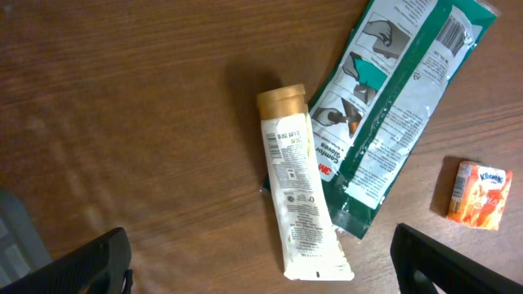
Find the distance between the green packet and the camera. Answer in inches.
The green packet sits about 11.3 inches away.
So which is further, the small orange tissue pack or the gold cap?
The small orange tissue pack sits farther back.
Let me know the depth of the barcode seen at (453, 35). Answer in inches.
Its depth is about 11.6 inches.
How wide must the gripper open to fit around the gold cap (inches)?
Around 1.0 inches across.
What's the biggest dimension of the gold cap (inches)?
It's about 1.7 inches long.
